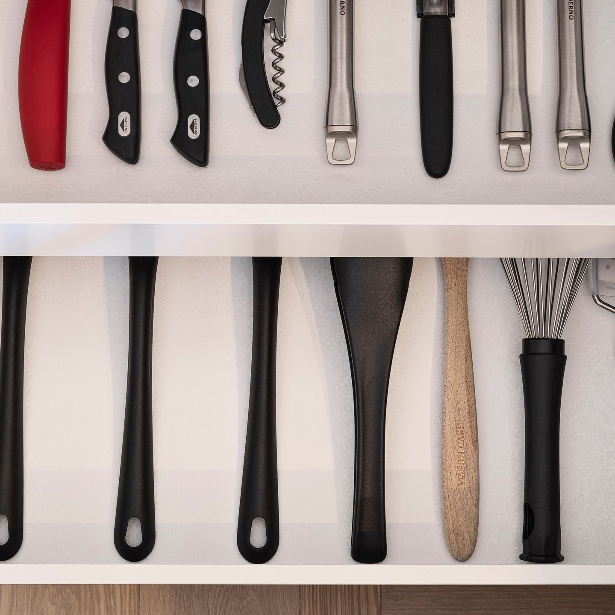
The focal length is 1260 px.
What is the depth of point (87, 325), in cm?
90.6
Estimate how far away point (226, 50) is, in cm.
84.6
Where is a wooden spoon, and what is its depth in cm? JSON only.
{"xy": [458, 418], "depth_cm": 88.0}
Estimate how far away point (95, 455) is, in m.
0.89
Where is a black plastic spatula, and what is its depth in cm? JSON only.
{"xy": [369, 383], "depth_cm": 86.6}
